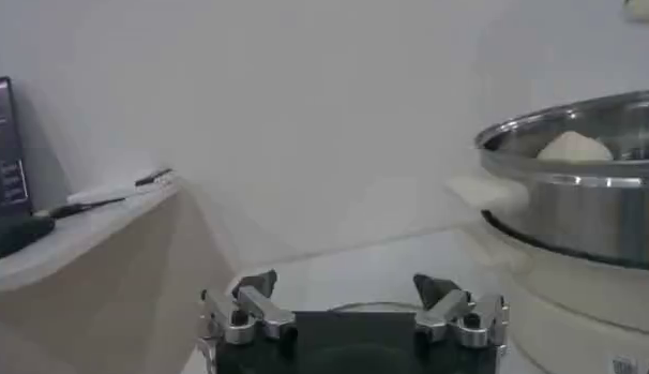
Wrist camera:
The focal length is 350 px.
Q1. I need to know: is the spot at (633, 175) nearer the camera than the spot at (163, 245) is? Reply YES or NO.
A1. YES

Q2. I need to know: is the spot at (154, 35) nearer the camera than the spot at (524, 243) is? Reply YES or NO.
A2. NO

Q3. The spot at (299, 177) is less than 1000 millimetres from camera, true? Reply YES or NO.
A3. YES

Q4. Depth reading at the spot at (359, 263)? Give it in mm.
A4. 636

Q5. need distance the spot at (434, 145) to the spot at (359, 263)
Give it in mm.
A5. 251

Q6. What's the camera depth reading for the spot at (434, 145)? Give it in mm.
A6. 633

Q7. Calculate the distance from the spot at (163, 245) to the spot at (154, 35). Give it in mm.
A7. 405

